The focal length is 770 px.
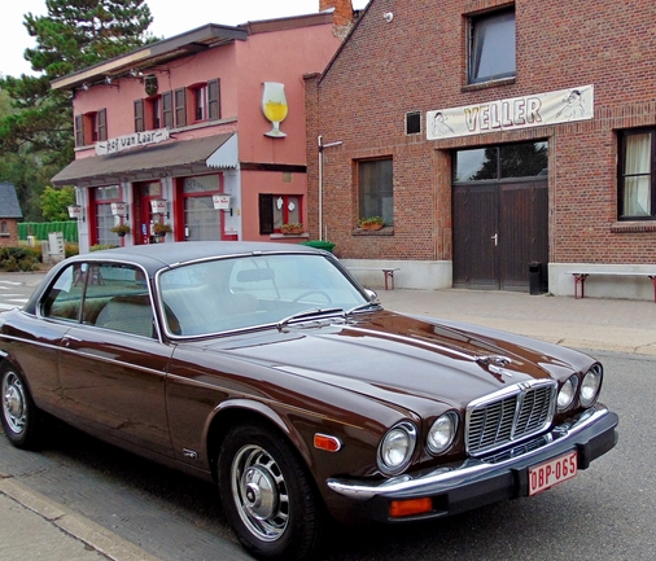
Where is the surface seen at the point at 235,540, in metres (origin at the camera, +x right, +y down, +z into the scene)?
(-0.47, 1.33, 3.94)

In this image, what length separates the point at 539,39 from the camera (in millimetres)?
15608

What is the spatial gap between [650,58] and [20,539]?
1382 cm

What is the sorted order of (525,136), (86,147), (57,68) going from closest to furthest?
1. (525,136)
2. (86,147)
3. (57,68)

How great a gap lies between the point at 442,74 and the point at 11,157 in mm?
53415

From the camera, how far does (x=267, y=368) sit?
3622 mm

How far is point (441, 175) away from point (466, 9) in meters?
3.67

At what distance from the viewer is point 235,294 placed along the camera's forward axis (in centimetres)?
454

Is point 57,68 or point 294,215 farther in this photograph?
point 57,68

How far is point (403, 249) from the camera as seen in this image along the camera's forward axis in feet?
60.9

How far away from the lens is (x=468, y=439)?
337cm

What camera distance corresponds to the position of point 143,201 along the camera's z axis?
25.9m

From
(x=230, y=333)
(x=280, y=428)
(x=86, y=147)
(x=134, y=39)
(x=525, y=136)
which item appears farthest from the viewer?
(x=134, y=39)

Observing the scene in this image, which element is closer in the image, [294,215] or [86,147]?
[294,215]

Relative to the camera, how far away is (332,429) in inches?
127

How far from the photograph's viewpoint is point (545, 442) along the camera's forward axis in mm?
3653

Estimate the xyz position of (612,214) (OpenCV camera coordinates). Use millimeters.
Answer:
(5473, -1273, 14873)

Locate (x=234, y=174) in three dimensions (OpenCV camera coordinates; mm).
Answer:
(-2640, -2986, 21499)

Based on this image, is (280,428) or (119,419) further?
(119,419)

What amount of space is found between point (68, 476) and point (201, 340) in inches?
65.4

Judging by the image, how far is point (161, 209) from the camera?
2403cm

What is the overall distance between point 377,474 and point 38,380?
3025 mm

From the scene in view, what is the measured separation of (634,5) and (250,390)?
13.5 m
